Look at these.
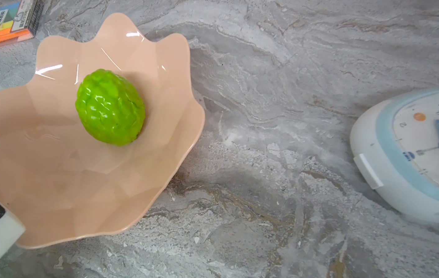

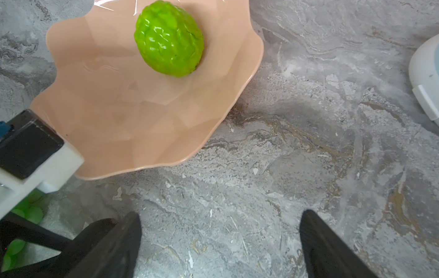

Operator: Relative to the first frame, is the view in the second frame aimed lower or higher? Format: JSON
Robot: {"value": "lower"}
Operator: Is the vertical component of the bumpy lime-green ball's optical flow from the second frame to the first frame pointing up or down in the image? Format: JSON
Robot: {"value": "down"}
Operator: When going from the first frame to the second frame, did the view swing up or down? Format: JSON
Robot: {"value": "down"}
